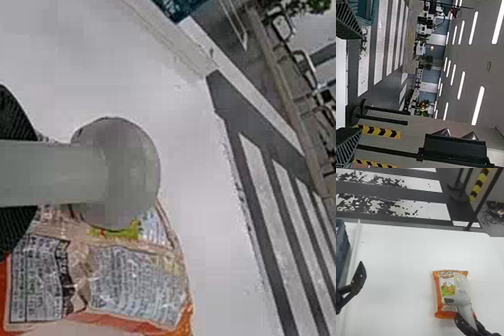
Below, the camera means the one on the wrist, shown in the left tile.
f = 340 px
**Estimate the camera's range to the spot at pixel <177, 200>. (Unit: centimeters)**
Approximately 49.5 centimeters.

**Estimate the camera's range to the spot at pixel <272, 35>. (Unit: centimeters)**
Approximately 863.5 centimeters.

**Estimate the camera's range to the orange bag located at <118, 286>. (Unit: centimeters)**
Approximately 24.0 centimeters.

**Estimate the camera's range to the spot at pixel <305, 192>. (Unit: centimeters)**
Approximately 528.1 centimeters.

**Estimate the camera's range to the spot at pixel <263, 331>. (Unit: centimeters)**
Approximately 54.2 centimeters.

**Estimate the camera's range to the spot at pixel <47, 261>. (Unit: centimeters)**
Approximately 21.6 centimeters.

